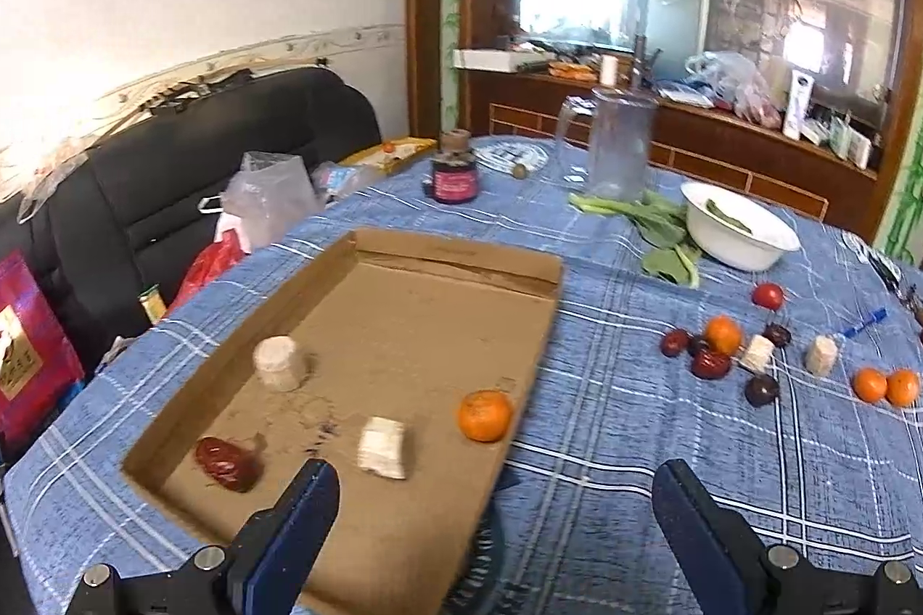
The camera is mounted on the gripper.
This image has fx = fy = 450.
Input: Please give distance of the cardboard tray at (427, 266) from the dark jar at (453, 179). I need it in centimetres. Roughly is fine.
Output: Approximately 17 cm.
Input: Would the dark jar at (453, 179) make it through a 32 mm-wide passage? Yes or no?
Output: No
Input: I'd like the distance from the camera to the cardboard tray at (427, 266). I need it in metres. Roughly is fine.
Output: 0.40 m or so.
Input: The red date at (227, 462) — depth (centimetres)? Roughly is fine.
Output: Its depth is about 21 cm.
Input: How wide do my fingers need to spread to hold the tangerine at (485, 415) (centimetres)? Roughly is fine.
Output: About 3 cm, judging by the image.
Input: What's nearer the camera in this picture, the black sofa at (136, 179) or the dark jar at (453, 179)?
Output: The dark jar is nearer.
